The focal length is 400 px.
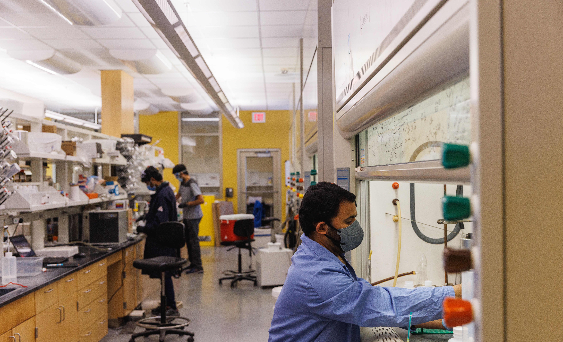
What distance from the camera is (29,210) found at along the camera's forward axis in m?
3.02

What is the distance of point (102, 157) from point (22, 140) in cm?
143

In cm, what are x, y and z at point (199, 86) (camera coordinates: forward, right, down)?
(765, -158, -163)

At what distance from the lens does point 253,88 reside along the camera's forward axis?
26.0 feet

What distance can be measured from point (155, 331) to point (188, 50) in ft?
8.62

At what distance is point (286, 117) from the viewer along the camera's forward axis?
1032cm

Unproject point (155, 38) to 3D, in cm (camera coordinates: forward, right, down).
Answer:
(498, -159, -167)

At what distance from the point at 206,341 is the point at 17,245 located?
74.5 inches

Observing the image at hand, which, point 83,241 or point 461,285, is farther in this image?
point 83,241

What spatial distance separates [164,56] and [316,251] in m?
5.01

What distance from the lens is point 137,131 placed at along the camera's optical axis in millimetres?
10047

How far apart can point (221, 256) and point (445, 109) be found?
7539mm

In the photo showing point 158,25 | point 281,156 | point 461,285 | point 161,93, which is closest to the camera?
point 461,285

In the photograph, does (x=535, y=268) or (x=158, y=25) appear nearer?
(x=535, y=268)

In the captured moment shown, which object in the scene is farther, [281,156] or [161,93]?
[281,156]

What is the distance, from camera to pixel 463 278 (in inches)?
42.4

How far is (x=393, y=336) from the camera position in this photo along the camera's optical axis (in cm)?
136

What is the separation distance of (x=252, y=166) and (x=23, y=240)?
7059mm

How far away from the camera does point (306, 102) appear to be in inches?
158

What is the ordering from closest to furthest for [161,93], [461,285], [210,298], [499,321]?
[499,321] < [461,285] < [210,298] < [161,93]

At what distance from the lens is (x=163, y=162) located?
274 inches

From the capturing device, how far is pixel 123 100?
620 cm

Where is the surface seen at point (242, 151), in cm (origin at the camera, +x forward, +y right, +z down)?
(1024, -101, -51)
